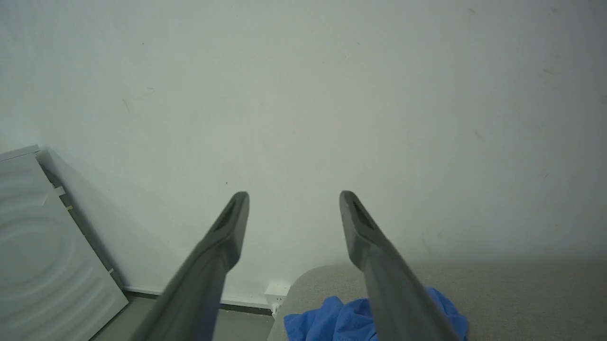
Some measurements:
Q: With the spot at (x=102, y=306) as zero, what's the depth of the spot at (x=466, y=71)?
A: -63.2 cm.
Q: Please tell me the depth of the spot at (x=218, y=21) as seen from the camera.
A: 52.7 cm.
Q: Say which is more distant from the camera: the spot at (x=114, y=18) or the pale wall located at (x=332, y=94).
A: The spot at (x=114, y=18).
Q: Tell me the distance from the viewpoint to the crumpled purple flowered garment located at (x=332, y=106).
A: No crumpled purple flowered garment in this image.
